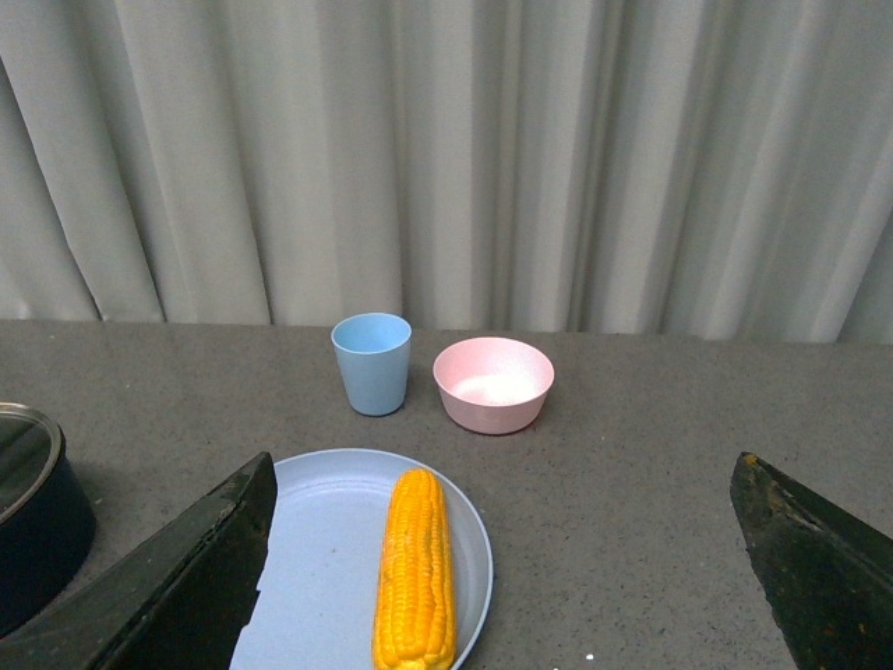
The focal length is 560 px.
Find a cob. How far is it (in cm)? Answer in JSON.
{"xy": [413, 634], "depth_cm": 30.4}
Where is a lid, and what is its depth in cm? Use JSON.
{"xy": [29, 436], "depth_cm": 42.3}
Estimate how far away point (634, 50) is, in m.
0.572
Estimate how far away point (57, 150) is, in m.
0.579
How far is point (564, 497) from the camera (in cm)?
45.8
